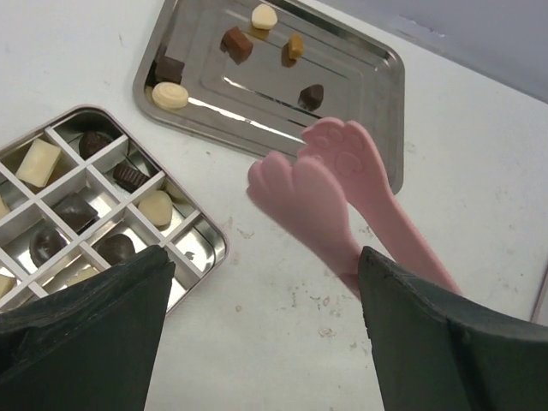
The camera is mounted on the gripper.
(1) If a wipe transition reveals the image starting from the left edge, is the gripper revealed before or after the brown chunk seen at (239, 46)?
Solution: After
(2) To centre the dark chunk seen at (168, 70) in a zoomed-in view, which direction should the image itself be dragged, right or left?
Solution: Right
